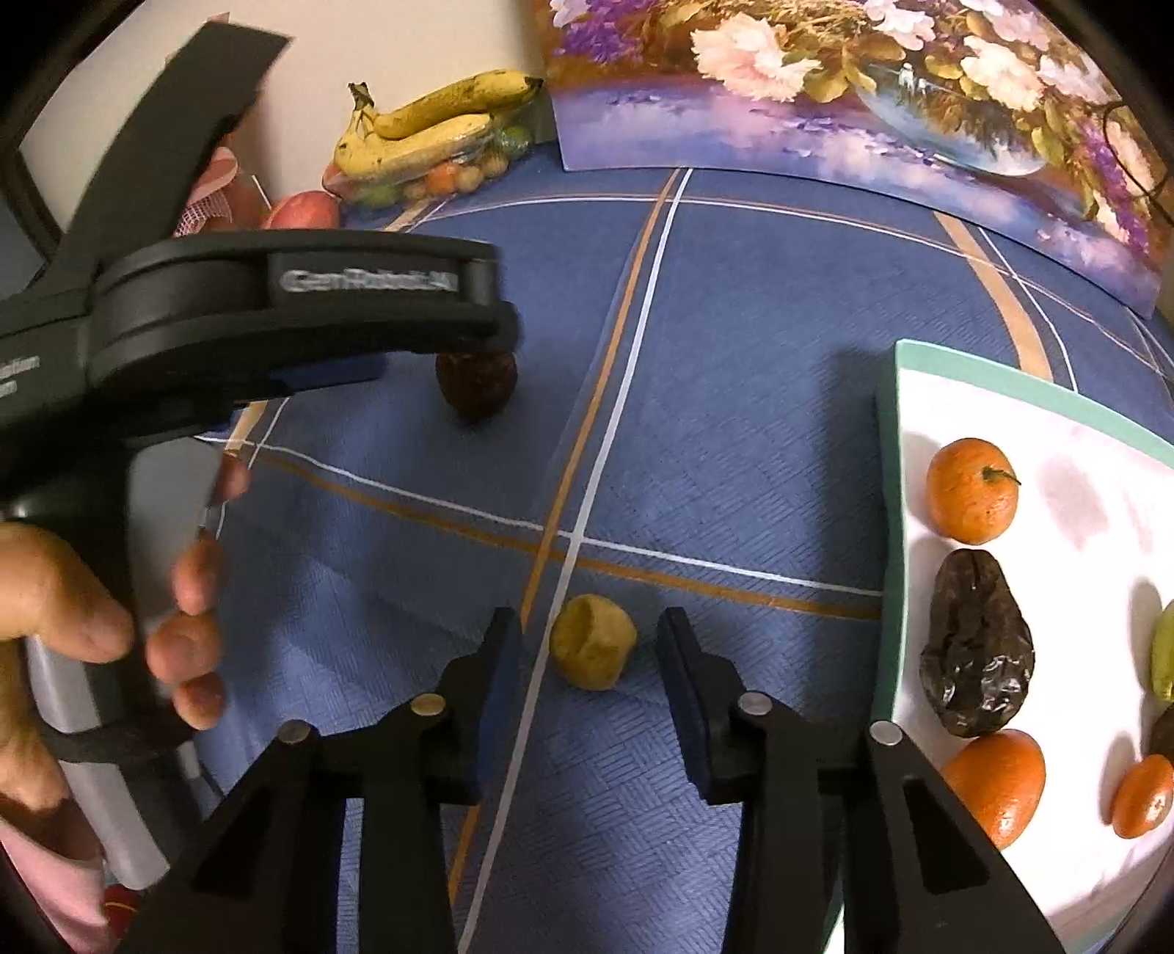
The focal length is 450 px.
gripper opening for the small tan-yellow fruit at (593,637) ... 2 cm
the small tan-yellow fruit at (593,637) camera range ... 11 cm
